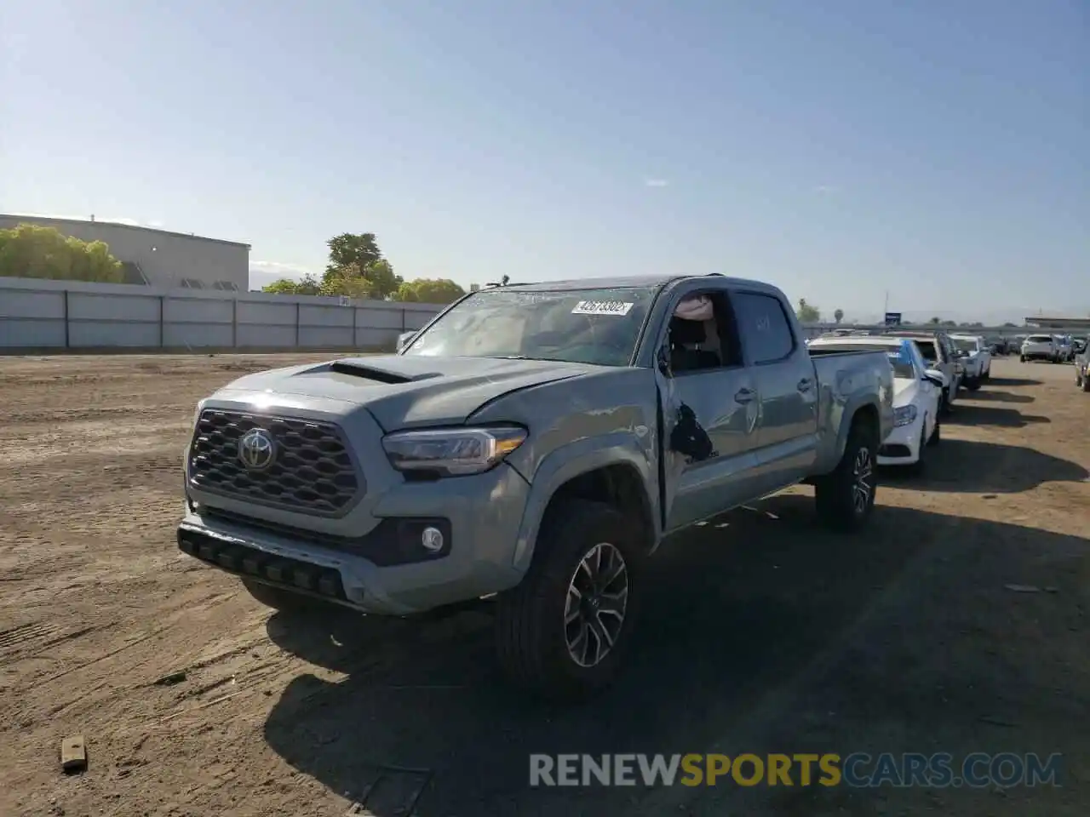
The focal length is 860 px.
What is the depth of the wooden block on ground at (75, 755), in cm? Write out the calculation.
Edge pixels: (74, 736), (74, 774)
Physical span ≈ 15.0 cm
Span in the image = 774 − 736 = 38 px
Distance from the camera = focal length × physical span ÷ span in the image = 860 × 15.0 ÷ 38 = 339.5 cm
